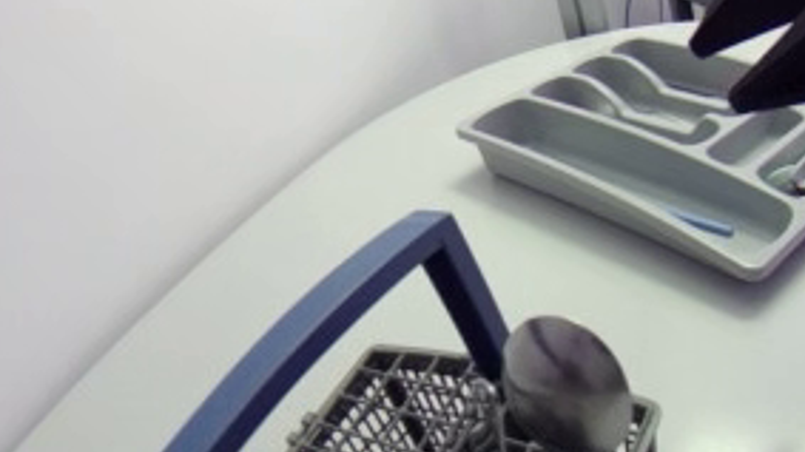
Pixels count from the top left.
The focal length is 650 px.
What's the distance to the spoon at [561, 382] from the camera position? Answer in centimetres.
~18 centimetres.
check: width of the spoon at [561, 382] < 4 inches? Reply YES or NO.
YES.
